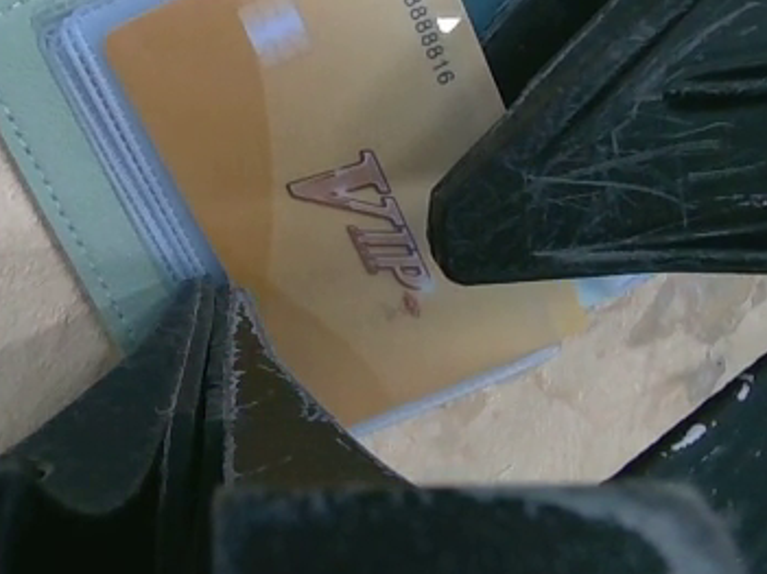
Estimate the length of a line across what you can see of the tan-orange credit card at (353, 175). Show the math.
Physical span ≈ 5.2 cm
Endpoints: (213, 245), (501, 103)
Apparent span = √((501 − 213)² + (245 − 103)²) = 321 px
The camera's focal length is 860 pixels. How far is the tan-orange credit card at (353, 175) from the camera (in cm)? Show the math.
Depth = focal length × physical span ÷ apparent span = 860 × 5.2 ÷ 321 = 13.9 cm
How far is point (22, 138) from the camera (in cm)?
13.7
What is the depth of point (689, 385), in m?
0.228
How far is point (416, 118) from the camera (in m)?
0.135
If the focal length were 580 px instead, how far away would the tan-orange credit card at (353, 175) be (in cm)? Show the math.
Depth = focal length × physical span ÷ apparent span = 580 × 5.2 ÷ 321 = 9.4 cm
